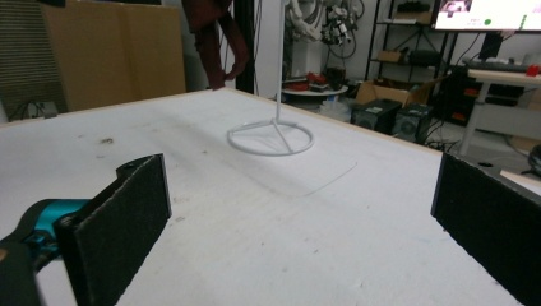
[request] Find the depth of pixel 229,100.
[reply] 64.1 centimetres
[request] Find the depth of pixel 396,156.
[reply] 39.6 centimetres
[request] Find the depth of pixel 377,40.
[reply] 319.3 centimetres
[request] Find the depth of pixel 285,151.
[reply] 40.3 centimetres
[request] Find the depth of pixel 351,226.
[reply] 25.7 centimetres
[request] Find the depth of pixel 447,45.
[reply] 263.3 centimetres
